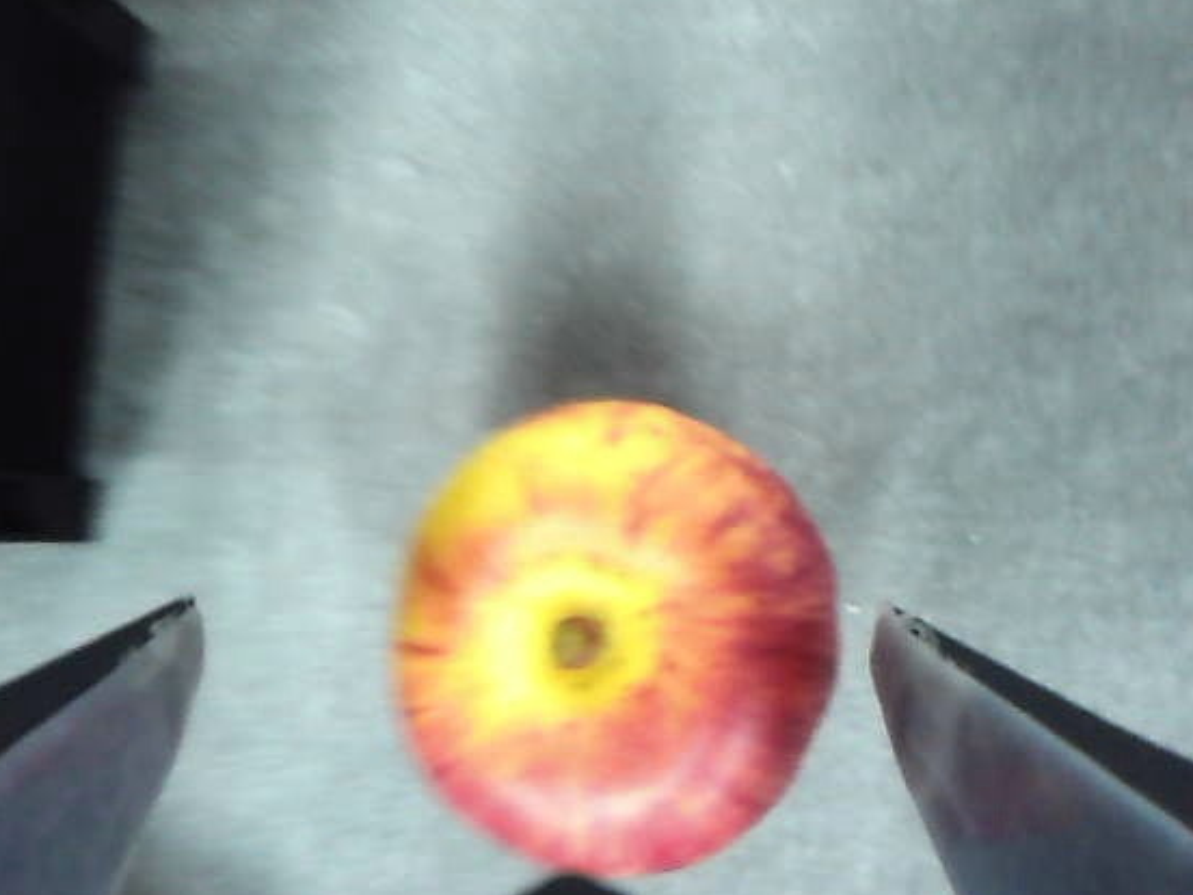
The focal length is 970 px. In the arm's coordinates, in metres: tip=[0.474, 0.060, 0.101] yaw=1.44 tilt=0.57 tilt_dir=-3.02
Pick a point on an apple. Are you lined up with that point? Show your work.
Apple: pixel (612, 638)
Spot straight below the gripper: (583, 664)
Error right in the image ~ 0.005 m
Error up in the image ~ 0.004 m
Image right, in the arm's axes = (cos(yaw), sin(yaw)) = (cos(1.44), sin(1.44)) = (0.130, 0.991)
Image up, in the arm's axes = (-sin(yaw), cos(yaw)) = (-0.991, 0.130)
Move = error right * image right + error up * image up = 0.005 * (0.130, 0.991) + 0.004 * (-0.991, 0.130) = (-0.003, 0.005) m
New position = tip + move = (0.474, 0.060) + (-0.003, 0.005) = (0.471, 0.065) m
Distance to move = sqrt((-0.003)**2 + 0.005**2) = 0.006 m
Lined up (within 0.02 m)? 0.006 < 0.02, so yes
